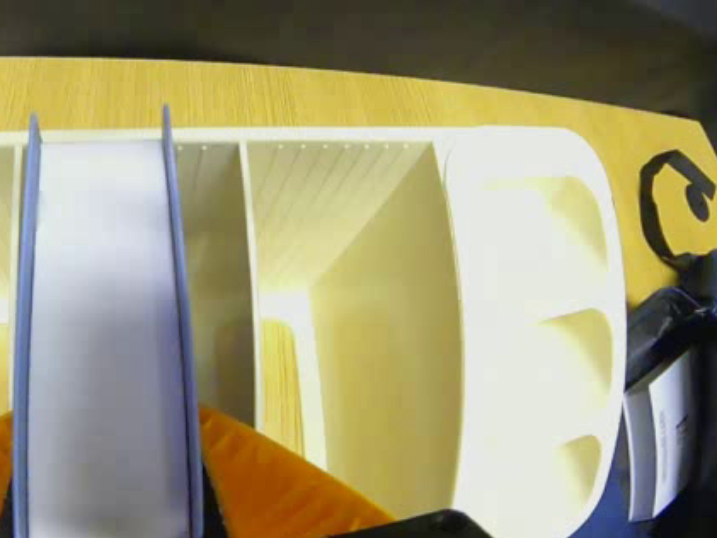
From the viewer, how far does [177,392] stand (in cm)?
12.1

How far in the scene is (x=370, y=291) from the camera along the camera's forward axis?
11.60 inches

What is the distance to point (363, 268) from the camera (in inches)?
11.75

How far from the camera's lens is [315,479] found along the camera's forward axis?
11.4 cm

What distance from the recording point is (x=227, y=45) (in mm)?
389

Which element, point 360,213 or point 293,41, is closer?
point 360,213

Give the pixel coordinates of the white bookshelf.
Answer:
(525, 314)

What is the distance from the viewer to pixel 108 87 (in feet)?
1.191

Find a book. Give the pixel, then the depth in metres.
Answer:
(108, 416), 0.111 metres

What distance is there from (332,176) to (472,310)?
8.7 centimetres

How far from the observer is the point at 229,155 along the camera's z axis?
18.5cm

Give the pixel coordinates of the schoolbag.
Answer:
[712,365]

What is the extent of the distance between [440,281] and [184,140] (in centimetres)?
12.7

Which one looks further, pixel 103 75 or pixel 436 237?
pixel 103 75

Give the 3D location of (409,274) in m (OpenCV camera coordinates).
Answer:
(0.025, 0.004, 0.257)

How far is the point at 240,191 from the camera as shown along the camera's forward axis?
0.192 m

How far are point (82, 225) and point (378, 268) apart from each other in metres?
0.175

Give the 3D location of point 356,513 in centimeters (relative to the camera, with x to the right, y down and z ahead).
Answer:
(0.5, 5.6, 10.3)

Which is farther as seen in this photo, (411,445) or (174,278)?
(411,445)

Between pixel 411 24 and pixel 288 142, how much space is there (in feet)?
0.938
